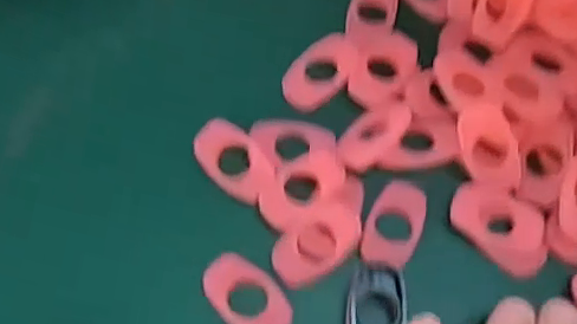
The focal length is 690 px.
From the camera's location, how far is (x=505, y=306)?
8.80 inches

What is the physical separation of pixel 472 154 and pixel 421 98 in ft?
0.096

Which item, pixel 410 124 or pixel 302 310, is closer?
pixel 302 310

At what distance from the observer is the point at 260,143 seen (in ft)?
0.827

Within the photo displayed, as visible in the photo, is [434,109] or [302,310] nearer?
[302,310]

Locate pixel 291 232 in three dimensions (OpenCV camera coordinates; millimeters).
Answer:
(1, 24, 240)

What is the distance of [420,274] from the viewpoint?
0.247 meters

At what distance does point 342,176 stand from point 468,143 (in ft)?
0.154

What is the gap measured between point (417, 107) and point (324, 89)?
0.117 feet

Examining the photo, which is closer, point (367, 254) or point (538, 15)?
point (367, 254)

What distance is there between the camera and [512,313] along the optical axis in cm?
22.2

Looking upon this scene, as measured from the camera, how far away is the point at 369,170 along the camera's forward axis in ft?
0.827

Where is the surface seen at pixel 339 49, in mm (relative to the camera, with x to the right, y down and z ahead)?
(20, -44, 269)

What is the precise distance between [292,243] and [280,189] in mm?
19

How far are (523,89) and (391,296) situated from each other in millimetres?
96

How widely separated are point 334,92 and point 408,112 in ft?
0.095

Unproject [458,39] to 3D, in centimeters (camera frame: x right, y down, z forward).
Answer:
(6.8, -4.9, 27.7)

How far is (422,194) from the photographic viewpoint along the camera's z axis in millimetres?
251

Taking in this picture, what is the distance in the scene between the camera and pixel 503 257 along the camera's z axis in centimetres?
24.4

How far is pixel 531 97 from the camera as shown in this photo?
0.261 m

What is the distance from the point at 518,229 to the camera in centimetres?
24.6
